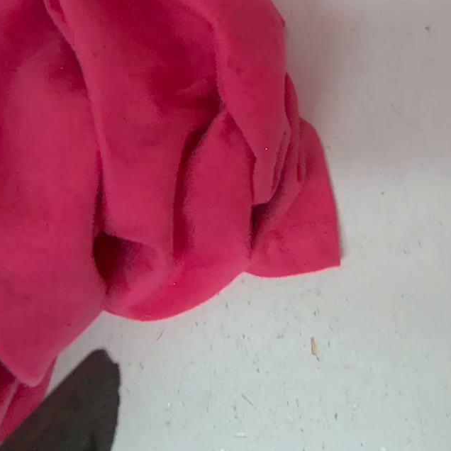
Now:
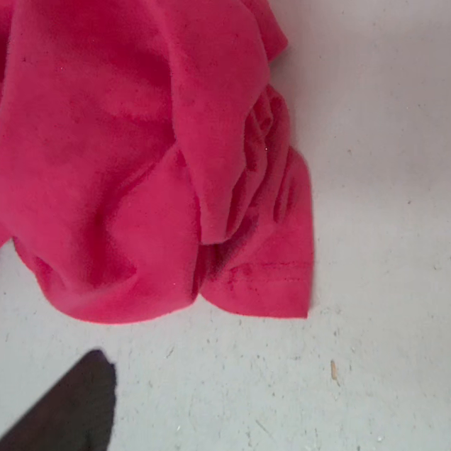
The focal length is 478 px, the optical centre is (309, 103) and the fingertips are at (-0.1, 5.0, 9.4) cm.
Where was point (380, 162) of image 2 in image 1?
[357, 156]
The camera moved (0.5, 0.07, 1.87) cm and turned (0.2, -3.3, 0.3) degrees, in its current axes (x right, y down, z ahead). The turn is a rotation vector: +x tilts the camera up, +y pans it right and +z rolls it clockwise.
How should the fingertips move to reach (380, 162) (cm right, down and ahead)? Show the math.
Same point in image 1: (357, 156)
Lens distortion: small
Without the rotation = (357, 156) rotated by (-0.2, 3.3, -0.3) degrees = (385, 158)
Disparity in x = 385 - 380 = 5 px, too small to triangulate
Depth by eye ≈ 21.9 cm
Right of the camera ≈ 3.3 cm
Down from the camera ≈ 2.5 cm
From the fingertips = (right, down, depth) - fingertips = (3.3, 2.5, 21.9) - (-0.1, 5.0, 9.4) = (3.4, -2.5, 12.5) cm
Would closing now pinch that exact spot? no
